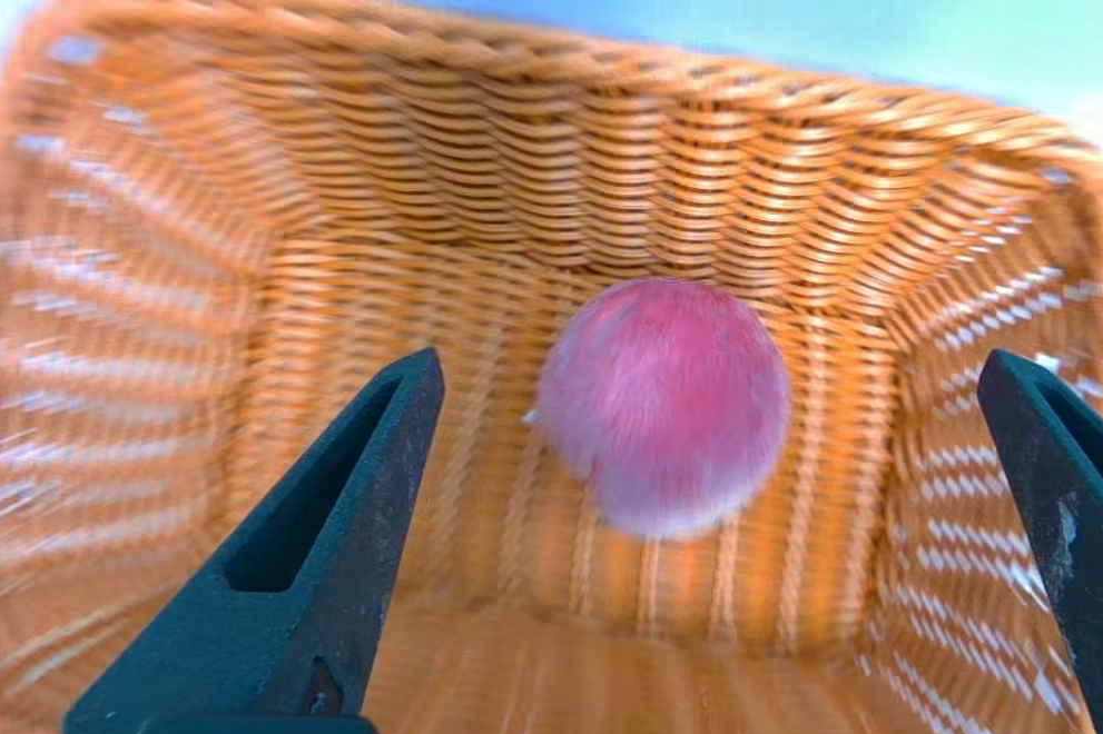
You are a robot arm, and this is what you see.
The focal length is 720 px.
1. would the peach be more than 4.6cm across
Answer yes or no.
Yes.
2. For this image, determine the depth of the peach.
18.9cm.
